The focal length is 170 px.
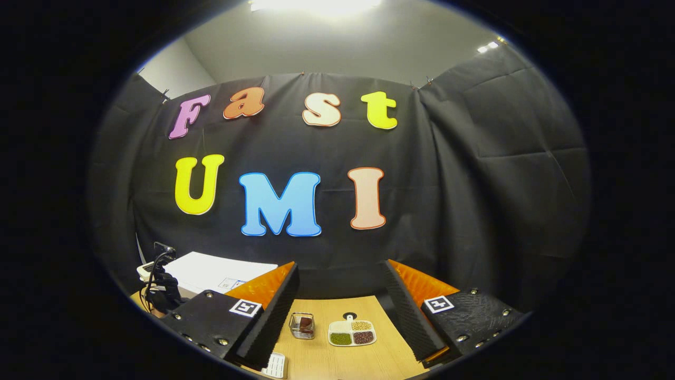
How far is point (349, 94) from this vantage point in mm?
748

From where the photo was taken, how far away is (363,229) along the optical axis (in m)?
0.697

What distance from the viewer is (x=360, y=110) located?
74.7 centimetres

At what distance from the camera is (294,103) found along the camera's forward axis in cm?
68.1

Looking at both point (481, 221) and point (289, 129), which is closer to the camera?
point (481, 221)

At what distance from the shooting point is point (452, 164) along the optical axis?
625mm

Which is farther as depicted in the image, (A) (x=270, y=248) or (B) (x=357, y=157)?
(B) (x=357, y=157)

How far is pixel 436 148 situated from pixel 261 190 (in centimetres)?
83.9

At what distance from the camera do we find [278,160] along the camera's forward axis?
0.648 metres

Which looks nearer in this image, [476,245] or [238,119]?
[476,245]

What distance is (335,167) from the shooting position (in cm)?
69.9

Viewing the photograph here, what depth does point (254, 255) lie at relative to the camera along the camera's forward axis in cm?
59.2

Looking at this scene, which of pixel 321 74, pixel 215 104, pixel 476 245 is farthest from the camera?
pixel 321 74

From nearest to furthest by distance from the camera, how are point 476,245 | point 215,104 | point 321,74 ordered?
1. point 476,245
2. point 215,104
3. point 321,74

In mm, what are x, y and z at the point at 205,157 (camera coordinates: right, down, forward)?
(-597, -186, 566)

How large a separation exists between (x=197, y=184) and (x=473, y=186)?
3.843ft

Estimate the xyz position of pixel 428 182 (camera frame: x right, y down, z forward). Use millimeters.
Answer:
(427, -60, 713)

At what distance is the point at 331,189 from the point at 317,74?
76.1cm

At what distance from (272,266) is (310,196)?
34.3cm

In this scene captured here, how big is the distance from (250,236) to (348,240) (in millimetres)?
411

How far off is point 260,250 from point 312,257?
22.0cm

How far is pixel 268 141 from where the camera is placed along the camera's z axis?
0.644m

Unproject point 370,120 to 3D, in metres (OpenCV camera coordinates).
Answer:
(0.160, -0.411, 0.749)
